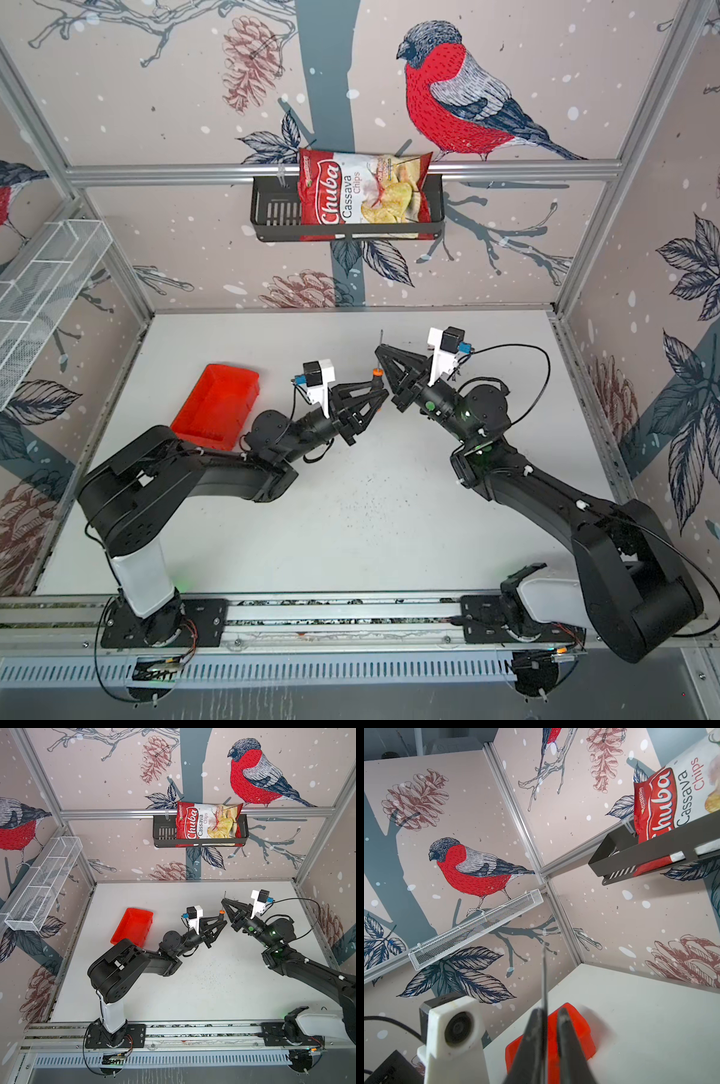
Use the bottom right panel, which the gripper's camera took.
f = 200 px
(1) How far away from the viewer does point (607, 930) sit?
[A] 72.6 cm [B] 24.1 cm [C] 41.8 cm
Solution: A
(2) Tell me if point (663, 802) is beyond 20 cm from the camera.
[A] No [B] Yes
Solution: B
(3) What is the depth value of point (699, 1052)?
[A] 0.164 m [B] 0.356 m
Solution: B
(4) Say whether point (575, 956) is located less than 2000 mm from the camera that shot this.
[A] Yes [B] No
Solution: A
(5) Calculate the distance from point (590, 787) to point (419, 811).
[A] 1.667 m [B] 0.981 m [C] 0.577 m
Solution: C
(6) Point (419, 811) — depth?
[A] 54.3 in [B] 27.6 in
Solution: B
